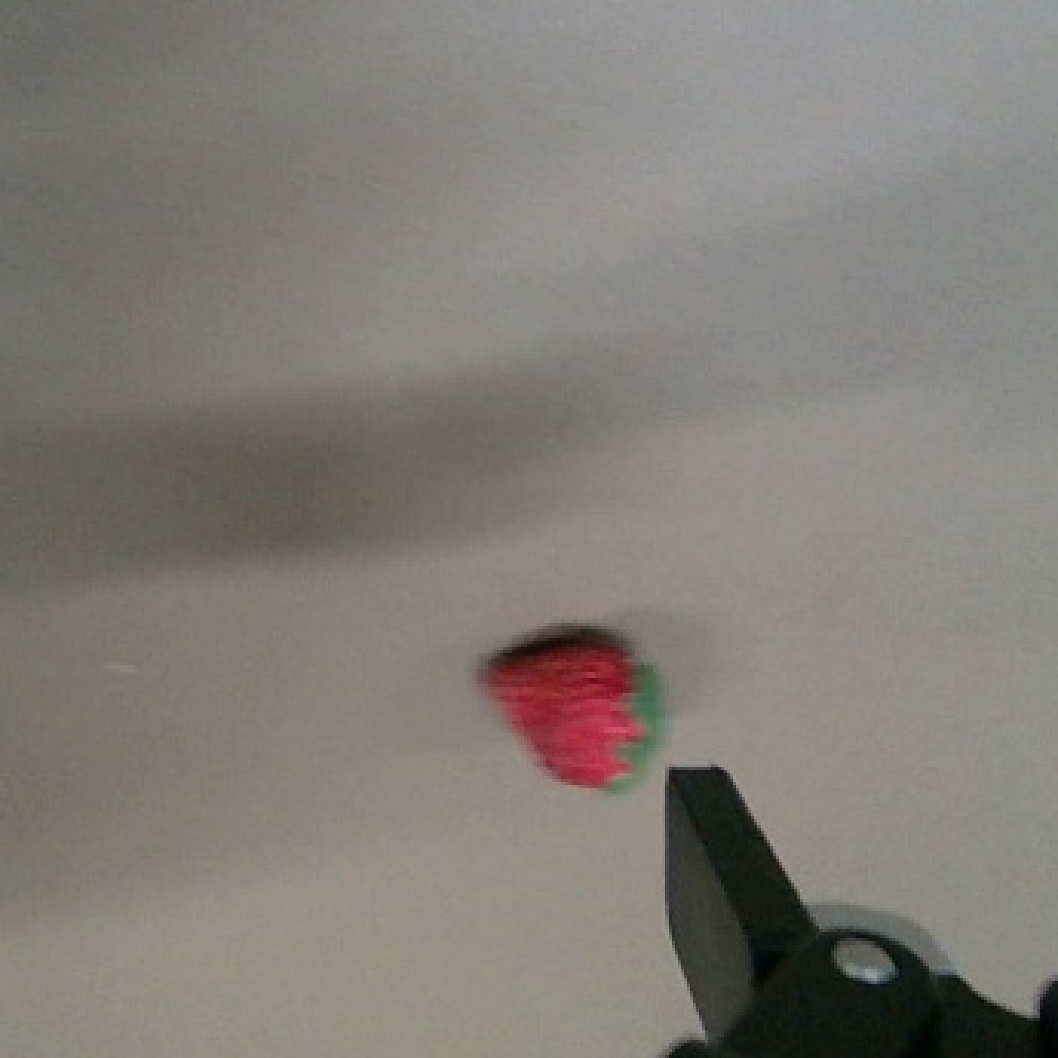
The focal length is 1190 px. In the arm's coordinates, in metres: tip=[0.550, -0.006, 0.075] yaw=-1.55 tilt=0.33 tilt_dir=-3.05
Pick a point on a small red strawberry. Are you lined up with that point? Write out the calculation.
Small red strawberry: at (568, 688)
Where the gripper would land: (326, 479)
Error right in the image ≈ 0.048 m
Error up in the image ≈ -0.041 m
Image right, in the arm's axes = (cos(yaw), sin(yaw)) = (cos(-1.55), sin(-1.55)) = (0.021, -1.000)
Image up, in the arm's axes = (-sin(yaw), cos(yaw)) = (1.000, 0.021)
Move = error right · image right + error up · image up = 0.048 · (0.021, -1.000) + (-0.041) · (1.000, 0.021) = (-0.040, -0.049) m
New position = tip + move = (0.550, -0.006) + (-0.040, -0.049) = (0.510, -0.055) m
Length of the move = √((-0.040)² + (-0.049)²) = 0.063 m
Lined up (within 0.02 m)? 0.063 ≥ 0.02, so no
